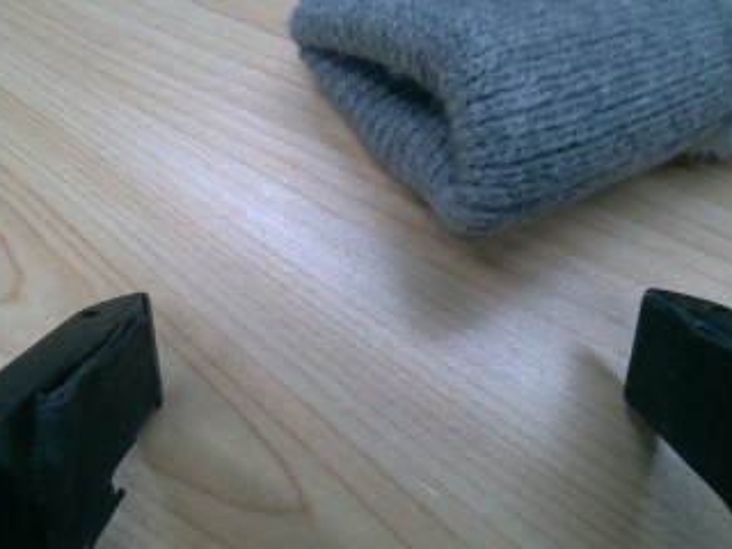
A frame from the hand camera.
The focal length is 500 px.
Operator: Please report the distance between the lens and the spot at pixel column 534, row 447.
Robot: About 0.095m
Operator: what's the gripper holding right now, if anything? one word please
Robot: nothing
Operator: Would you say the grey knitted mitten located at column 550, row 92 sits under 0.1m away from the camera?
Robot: Yes
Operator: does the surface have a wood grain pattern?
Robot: yes, it has a wood grain pattern.
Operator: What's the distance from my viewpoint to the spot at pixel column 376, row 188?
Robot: About 0.121m
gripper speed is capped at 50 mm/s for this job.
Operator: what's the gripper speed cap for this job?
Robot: the gripper speed is capped at 50 mm/s.
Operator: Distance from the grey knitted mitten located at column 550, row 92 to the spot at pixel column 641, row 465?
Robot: About 0.070m
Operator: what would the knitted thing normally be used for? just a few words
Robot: keeping someone warm
